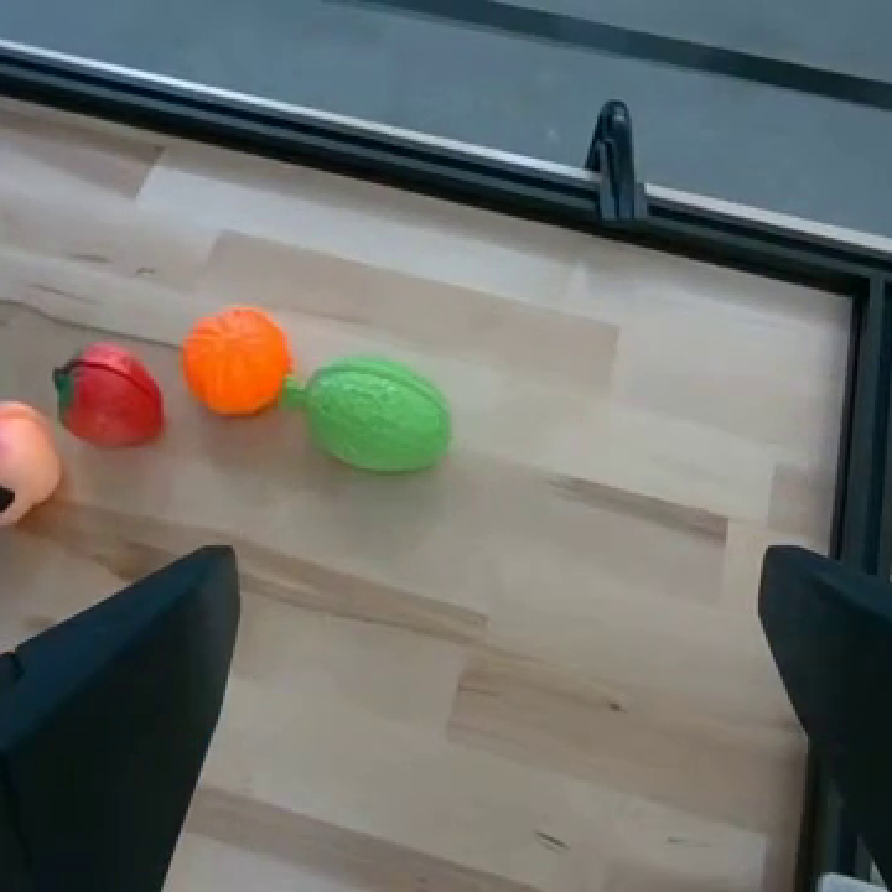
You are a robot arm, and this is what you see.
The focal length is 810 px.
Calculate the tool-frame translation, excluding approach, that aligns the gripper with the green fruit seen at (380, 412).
In the gripper frame, pointing the fingers straight at the green fruit seen at (380, 412) calls for a shift of 4.1cm to the left and 5.8cm down.
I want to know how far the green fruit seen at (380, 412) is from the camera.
36.0cm, roughly.
